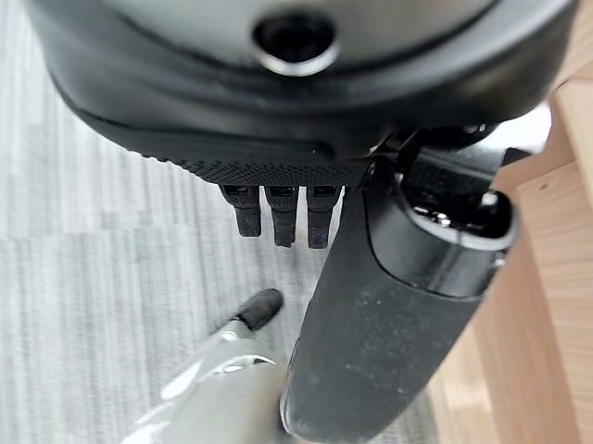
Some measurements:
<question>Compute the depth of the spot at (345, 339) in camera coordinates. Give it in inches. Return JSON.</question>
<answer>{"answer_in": 2.5}</answer>
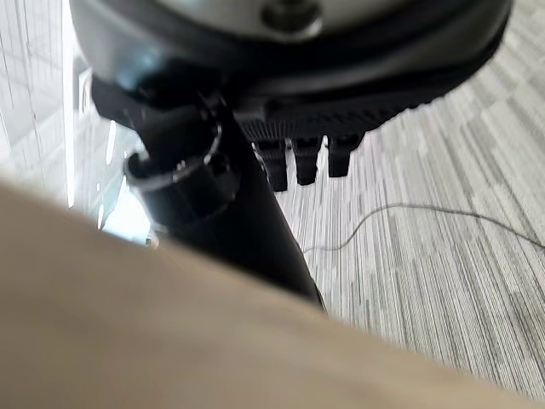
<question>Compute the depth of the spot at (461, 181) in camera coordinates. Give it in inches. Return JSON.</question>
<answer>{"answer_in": 31.4}</answer>
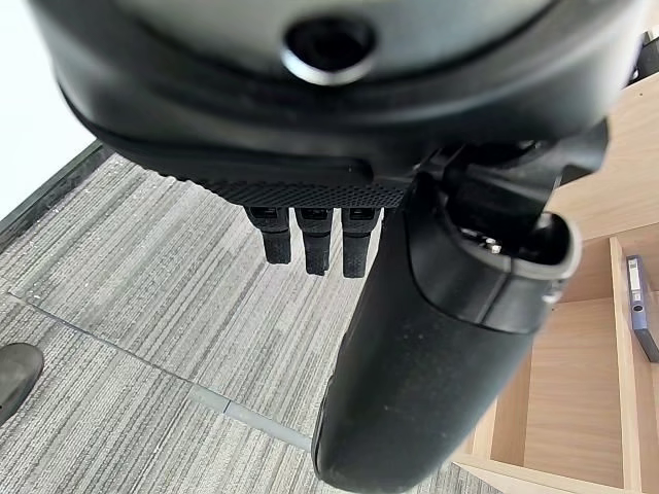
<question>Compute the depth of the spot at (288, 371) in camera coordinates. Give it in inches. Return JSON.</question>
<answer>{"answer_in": 26.1}</answer>
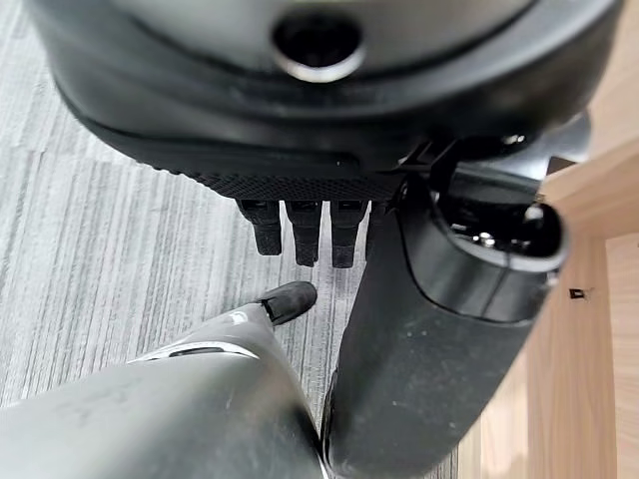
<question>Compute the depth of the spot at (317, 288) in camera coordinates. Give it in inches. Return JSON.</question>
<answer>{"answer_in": 22.8}</answer>
